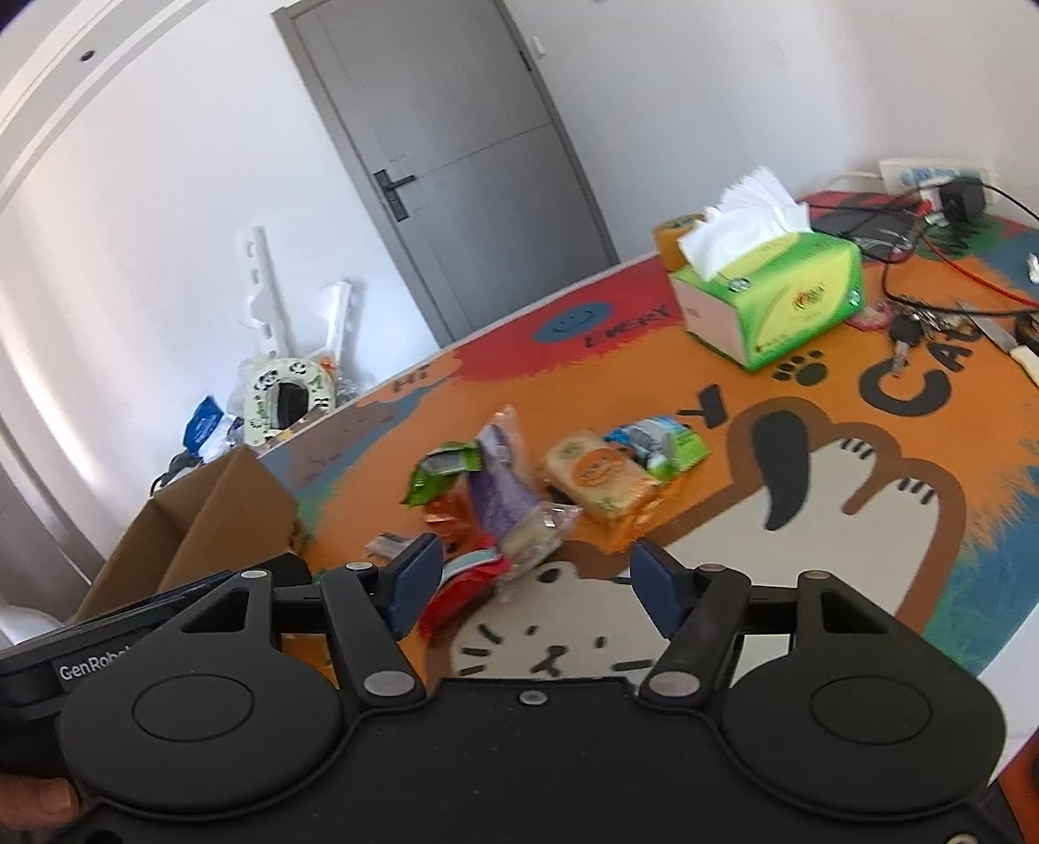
Prompt: How wide is the green packet seen at (434,472), for grasping purposes? Tell me briefly.
Response: Close to 27 millimeters.

Prompt: How long is the green packet seen at (434,472) in reality? Answer in a sentence.
Response: I'd guess 57 millimeters.

Prompt: The yellow tape roll — depth? Answer in a sentence.
Response: The depth is 535 millimeters.

